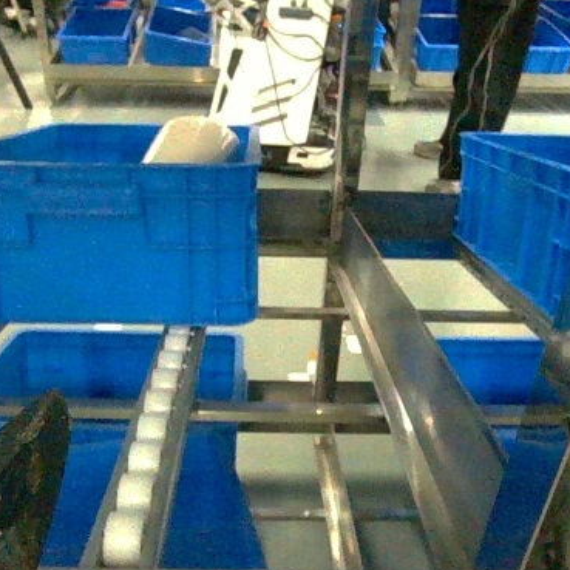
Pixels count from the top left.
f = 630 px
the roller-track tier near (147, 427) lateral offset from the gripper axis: left by 11 centimeters
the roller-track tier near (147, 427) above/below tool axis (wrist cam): down by 28 centimeters
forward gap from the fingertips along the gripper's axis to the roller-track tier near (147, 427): 28 centimeters
